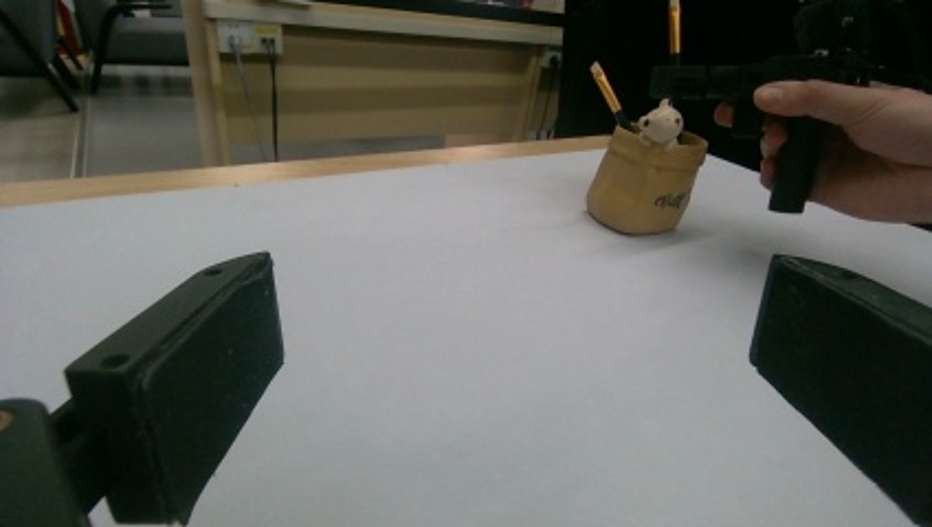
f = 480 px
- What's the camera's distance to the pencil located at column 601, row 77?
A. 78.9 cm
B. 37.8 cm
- B. 37.8 cm
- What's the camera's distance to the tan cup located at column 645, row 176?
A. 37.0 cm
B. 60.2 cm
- A. 37.0 cm
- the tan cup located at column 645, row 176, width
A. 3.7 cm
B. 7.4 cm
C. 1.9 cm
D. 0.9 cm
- B. 7.4 cm
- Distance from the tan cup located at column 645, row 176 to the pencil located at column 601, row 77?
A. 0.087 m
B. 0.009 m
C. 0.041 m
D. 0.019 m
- A. 0.087 m
